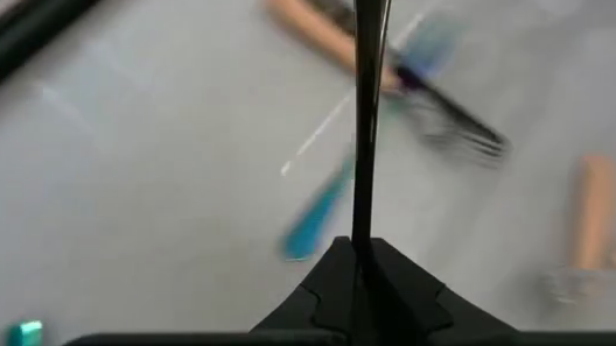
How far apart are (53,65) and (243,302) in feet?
0.63

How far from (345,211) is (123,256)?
14.0 cm

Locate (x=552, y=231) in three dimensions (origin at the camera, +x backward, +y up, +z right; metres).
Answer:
(-0.273, -0.044, 0.184)

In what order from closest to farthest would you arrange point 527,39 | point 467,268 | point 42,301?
point 42,301
point 467,268
point 527,39

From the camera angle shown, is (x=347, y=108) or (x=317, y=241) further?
(x=347, y=108)

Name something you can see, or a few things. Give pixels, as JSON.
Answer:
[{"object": "black fork", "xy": [361, 126]}]

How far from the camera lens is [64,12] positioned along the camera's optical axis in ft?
0.82

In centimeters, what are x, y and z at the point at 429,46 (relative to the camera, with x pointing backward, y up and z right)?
(-29.4, 9.9, 9.6)

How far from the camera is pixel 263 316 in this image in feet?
0.76

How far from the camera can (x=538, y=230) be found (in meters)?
0.27

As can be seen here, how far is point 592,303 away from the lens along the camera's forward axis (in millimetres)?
264

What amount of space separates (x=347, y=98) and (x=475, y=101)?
0.339 ft

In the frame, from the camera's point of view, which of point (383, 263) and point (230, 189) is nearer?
point (383, 263)

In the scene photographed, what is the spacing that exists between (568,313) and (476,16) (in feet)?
0.80

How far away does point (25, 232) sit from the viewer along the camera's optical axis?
0.22m

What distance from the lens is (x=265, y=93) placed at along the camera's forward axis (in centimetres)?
26.6

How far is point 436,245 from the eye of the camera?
258 millimetres

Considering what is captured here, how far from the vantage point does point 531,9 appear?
323mm
